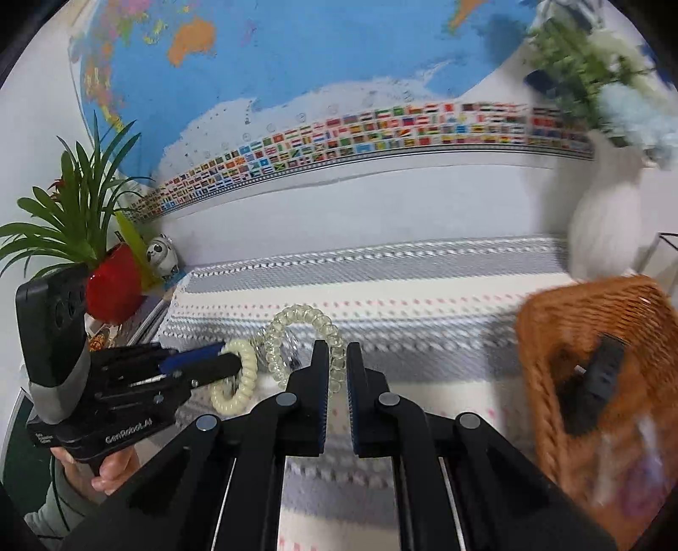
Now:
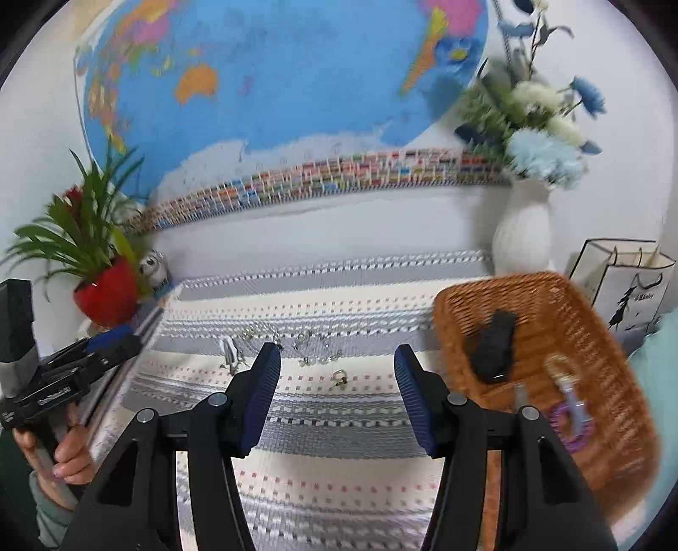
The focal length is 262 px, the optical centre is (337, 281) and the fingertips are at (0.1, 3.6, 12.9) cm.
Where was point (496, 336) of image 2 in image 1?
[601, 373]
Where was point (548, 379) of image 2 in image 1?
[633, 425]
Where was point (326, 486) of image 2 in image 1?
out of view
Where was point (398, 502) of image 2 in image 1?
out of view
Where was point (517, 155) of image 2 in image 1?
[614, 114]
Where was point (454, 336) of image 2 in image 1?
[542, 366]
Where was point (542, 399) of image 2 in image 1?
[625, 454]
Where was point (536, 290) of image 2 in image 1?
[628, 303]
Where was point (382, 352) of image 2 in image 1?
[436, 379]
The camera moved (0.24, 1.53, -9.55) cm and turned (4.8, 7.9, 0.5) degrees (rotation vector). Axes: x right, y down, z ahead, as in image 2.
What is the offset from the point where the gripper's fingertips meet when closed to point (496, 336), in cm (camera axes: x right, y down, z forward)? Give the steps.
In image 1: (601, 373)
Lens distortion: too large to triangulate
Depth by eye ≈ 18.8 cm
Right of the camera ≈ 13.4 cm
Down from the camera ≈ 4.6 cm
Offset = (right, down, depth) − fingertips = (13.4, 4.6, 18.8) − (0.1, 3.6, 12.9) = (13.3, 1.0, 5.9) cm
Between the fingers? no
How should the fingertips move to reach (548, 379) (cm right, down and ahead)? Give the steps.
In image 1: (633, 425)
Lens distortion: too large to triangulate
Depth by eye ≈ 18.3 cm
Right of the camera ≈ 21.1 cm
Down from the camera ≈ 9.8 cm
Offset = (right, down, depth) − fingertips = (21.1, 9.8, 18.3) − (0.1, 3.6, 12.9) = (21.0, 6.2, 5.4) cm
Between the fingers? no
